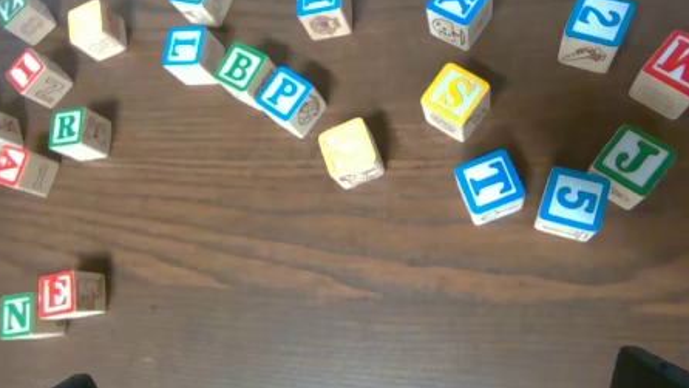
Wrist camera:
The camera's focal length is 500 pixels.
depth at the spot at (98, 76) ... 16.3in
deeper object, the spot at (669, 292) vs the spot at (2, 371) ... the spot at (2, 371)
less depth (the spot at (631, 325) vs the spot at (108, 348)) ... the spot at (631, 325)
